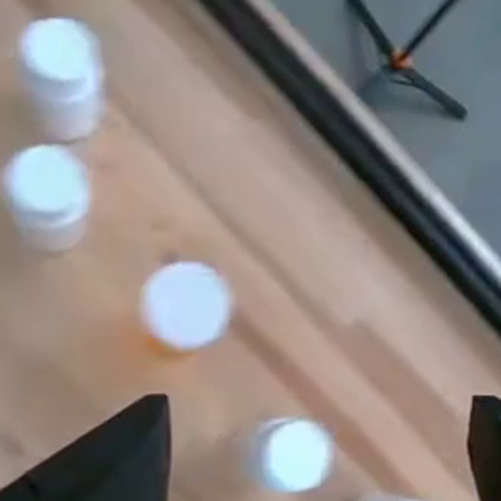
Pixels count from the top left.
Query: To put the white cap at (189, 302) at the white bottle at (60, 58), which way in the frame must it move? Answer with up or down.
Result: up
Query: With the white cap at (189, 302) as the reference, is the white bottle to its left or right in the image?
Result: left
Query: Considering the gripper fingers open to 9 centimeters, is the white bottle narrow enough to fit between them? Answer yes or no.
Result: yes
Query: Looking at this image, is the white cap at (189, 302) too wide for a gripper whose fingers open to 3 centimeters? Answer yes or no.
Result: yes
